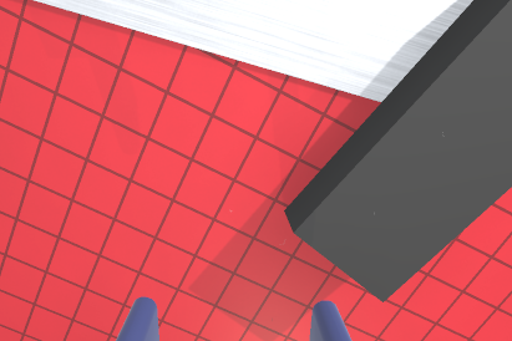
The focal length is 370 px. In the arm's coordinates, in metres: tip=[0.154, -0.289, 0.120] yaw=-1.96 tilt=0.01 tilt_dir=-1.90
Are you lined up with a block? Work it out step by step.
Block: pixel (472, 112)
Where the gripper would land: (233, 258)
Error right in the image ≈ 0.075 m
Error up in the image ≈ 0.064 m
Image right, in the arm's axes = (cos(yaw), sin(yaw)) = (cos(-1.96), sin(-1.96)) = (-0.379, -0.925)
Image up, in the arm's axes = (-sin(yaw), cos(yaw)) = (0.925, -0.379)
Move = error right * image right + error up * image up = 0.075 * (-0.379, -0.925) + 0.064 * (0.925, -0.379) = (0.031, -0.094) m
New position = tip + move = (0.154, -0.289) + (0.031, -0.094) = (0.185, -0.383) m
Length of the move = sqrt(0.031^2 + (-0.094)^2) = 0.099 m
Lined up (within 0.02 m)? 0.099 >= 0.02, so no
